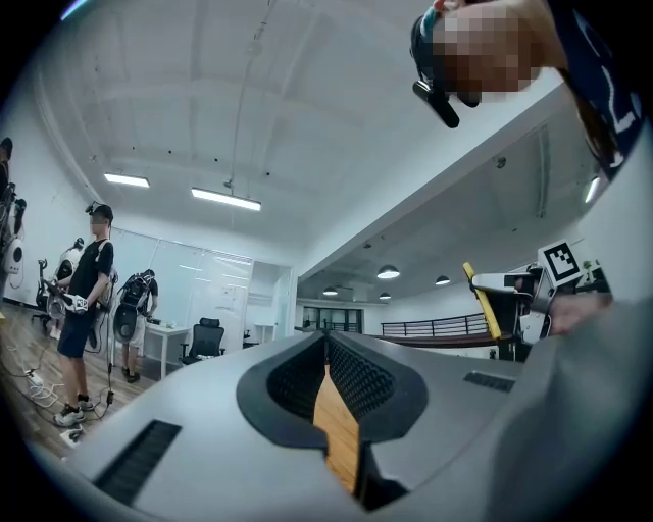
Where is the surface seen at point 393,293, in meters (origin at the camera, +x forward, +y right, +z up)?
(7.821, 3.620, -1.773)

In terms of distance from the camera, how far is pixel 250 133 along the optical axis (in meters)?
1.98

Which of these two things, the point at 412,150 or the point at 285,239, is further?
the point at 285,239

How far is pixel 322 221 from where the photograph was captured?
312.2 cm

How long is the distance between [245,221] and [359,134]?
311.0 centimetres

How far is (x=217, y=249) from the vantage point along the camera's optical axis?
3018 mm

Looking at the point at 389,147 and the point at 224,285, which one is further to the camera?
the point at 224,285

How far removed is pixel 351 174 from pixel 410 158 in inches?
49.75

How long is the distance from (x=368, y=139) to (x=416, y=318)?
7.24 meters

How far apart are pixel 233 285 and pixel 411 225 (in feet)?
13.87

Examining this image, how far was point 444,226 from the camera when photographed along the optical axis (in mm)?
3187

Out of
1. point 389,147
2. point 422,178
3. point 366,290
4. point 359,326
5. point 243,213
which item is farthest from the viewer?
point 359,326

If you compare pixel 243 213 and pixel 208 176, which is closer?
pixel 208 176

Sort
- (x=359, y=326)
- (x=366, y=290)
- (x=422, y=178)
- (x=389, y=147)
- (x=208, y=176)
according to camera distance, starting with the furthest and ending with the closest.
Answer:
(x=359, y=326) → (x=366, y=290) → (x=208, y=176) → (x=389, y=147) → (x=422, y=178)

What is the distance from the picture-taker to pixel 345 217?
2261mm

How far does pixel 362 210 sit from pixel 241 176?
2.65 metres

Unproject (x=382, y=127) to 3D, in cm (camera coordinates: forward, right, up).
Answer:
(182.1, 84.3, 200.4)

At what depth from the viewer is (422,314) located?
6.14 m

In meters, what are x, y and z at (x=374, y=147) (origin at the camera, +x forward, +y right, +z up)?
(1.921, 0.721, 1.677)

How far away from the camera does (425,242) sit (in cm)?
380.5

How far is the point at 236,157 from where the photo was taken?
235.2 cm

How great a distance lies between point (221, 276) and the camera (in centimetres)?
290.2

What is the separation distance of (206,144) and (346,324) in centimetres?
798.3
